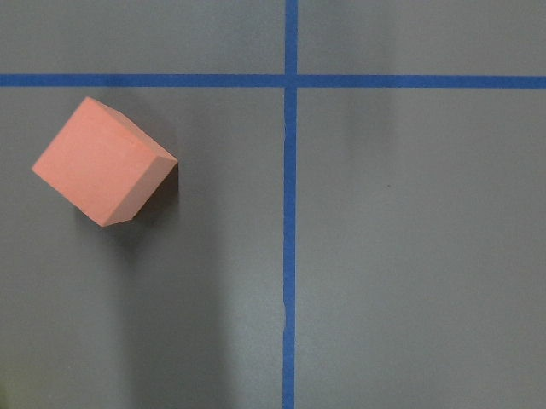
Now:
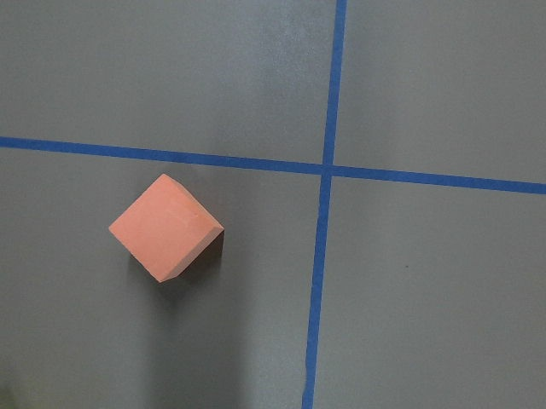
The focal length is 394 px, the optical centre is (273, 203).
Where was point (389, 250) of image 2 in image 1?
[368, 168]
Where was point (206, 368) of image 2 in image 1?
[176, 315]
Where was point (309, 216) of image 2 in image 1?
[274, 138]
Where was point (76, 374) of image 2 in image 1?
[34, 335]
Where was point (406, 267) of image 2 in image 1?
[388, 186]
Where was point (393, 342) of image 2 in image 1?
[378, 270]
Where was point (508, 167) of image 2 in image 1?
[502, 59]
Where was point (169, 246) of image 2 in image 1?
[104, 183]
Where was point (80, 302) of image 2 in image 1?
[25, 258]
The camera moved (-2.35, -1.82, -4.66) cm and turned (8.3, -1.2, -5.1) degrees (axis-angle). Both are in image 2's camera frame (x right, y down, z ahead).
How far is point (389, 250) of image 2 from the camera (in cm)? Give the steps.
Match in image 1: (368, 168)
Lens distortion: small
Corrected for the turn = (368, 168) rotated by (-8.3, 1.2, 5.1) degrees = (377, 234)
Disparity in y = 234 - 250 = -16 px
Pixels from centre = 234 - 203 = 31 px
Depth = (focal length × move down - pixels from centre × move ahead) / disparity = (394 × (-1.82) - 31 × (-4.66)) / (-16) = (-717.08 - (-144.46)) / (-16) = -572.62 / (-16) = 35.8 cm
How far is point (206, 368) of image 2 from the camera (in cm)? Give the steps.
Match in image 1: (176, 315)
Lens distortion: small
Corrected for the turn = (176, 315) rotated by (-8.3, 1.2, 5.1) degrees = (167, 370)
Disparity in x = 167 - 206 = -39 px
Pixels from centre = 167 - 273 = -106 px
Depth = (focal length × move right - pixels from centre × move ahead) / disparity = (394 × (-2.35) - (-106) × (-4.66)) / (-39) = (-925.9 - 493.96) / (-39) = -1419.86 / (-39) = 36.4 cm
